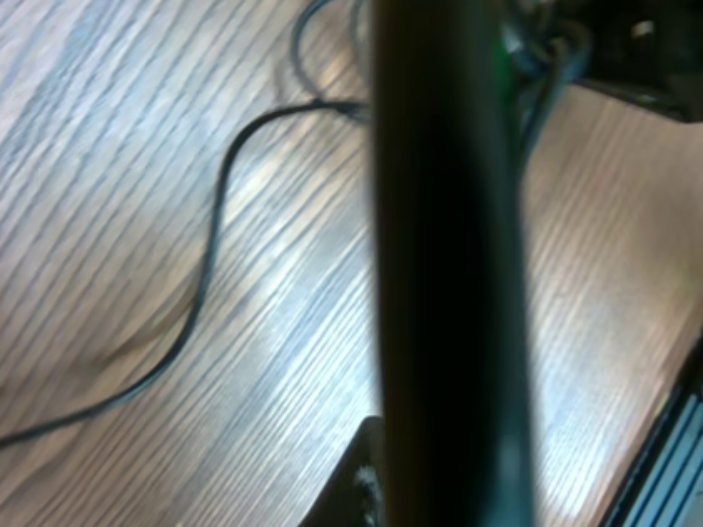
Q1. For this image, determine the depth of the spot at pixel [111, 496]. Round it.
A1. 0.29 metres

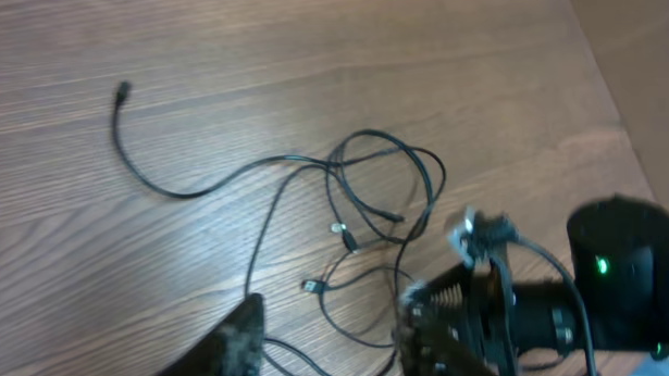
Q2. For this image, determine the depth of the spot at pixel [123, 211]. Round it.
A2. 0.37 metres

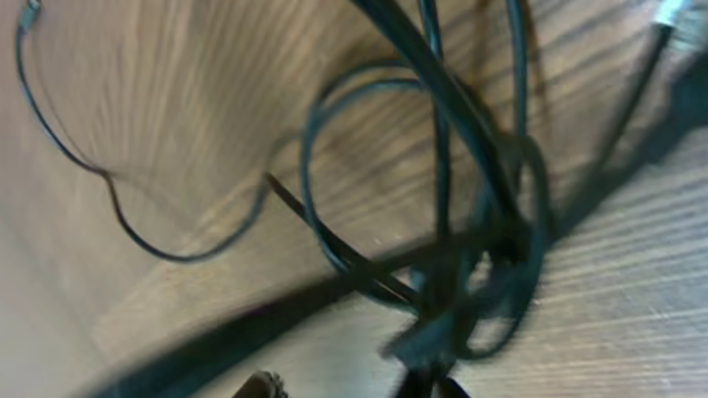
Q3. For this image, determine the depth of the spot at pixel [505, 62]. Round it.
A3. 0.16 metres

